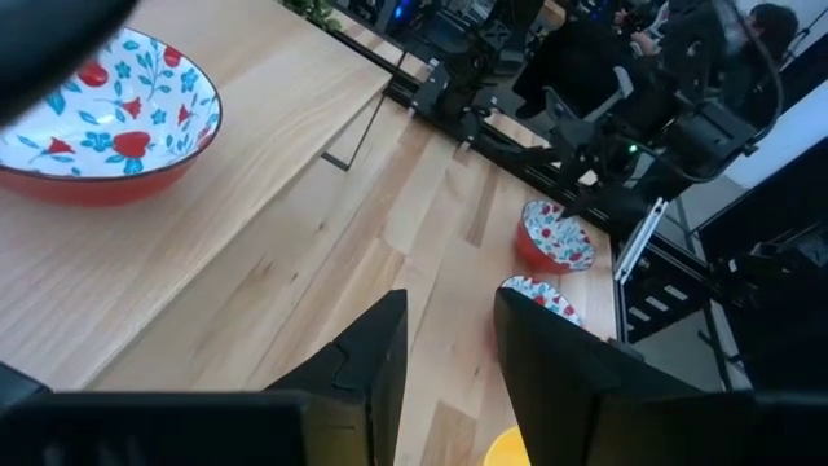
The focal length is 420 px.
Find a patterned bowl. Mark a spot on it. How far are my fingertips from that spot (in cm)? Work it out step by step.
Where the fingertips would meet: pixel (455, 310), depth ≈ 11.0 cm
Patterned bowl: pixel (105, 144), depth ≈ 23.8 cm
Forward = object depth - fingertip depth = 23.8 - 11.0 = 12.8 cm
Right of the fingertips ≈ -18.9 cm
Down from the fingertips ≈ -7.2 cm
Distance = sqrt(forward^2 + right^2 + down^2) = sqrt(12.8^2 + (-18.9)^2 + (-7.2)^2) = 23.9 cm
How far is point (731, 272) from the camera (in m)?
0.761
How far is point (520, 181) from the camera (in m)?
0.730
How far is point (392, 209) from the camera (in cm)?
54.7
